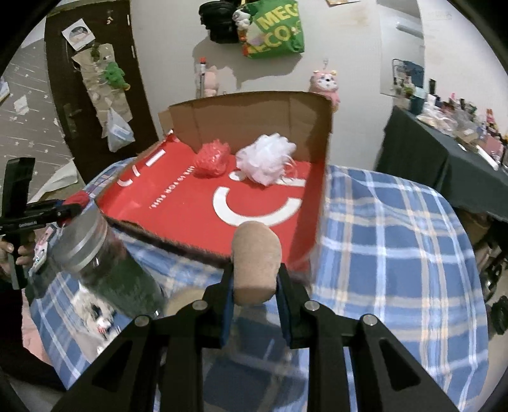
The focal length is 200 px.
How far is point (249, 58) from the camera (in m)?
0.797
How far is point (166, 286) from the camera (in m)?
0.202
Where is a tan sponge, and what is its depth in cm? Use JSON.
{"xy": [256, 258], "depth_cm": 10.5}
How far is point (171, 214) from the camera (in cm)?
28.9
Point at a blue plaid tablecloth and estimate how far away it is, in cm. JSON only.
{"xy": [396, 240], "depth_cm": 20.4}
